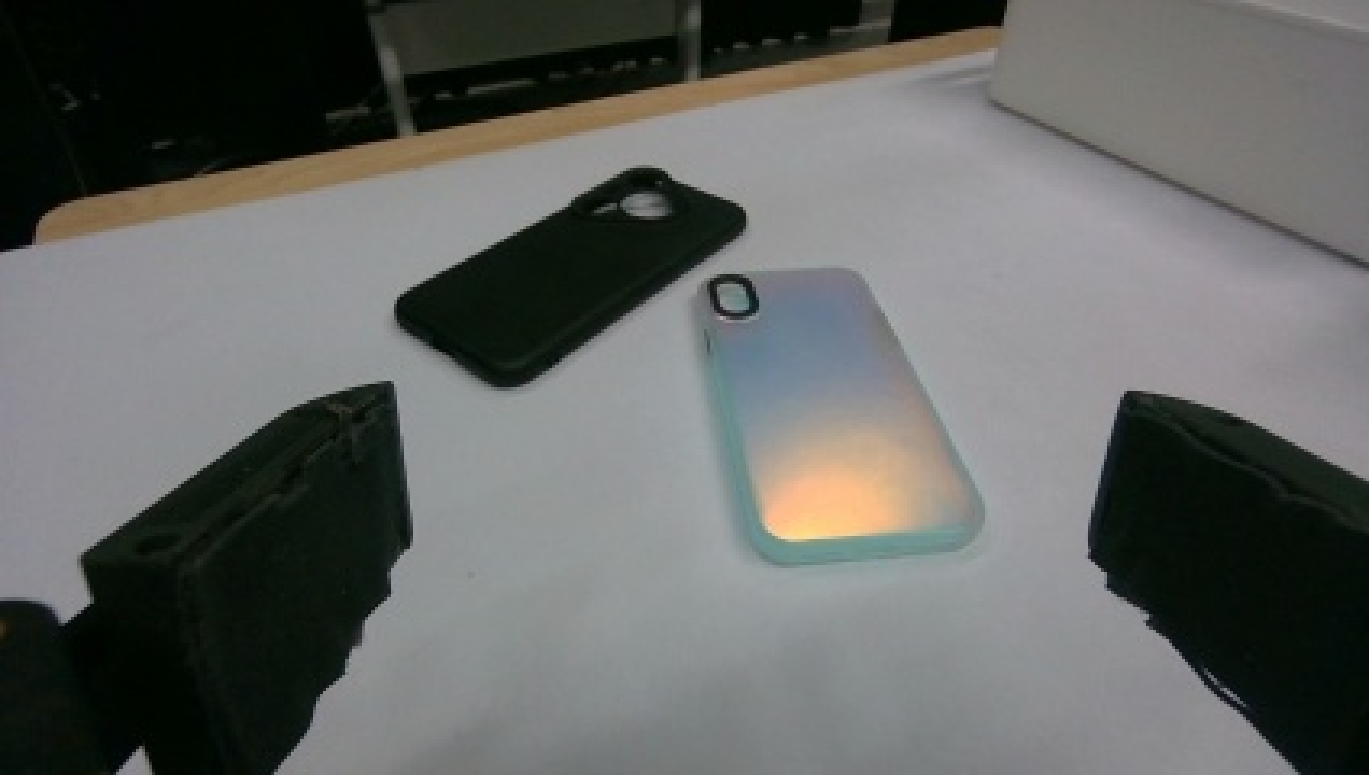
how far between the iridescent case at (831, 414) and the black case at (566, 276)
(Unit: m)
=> 0.132 m
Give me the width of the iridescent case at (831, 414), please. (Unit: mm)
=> 79 mm
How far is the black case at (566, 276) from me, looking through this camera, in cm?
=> 30.7 cm
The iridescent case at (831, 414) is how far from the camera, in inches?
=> 9.8 in
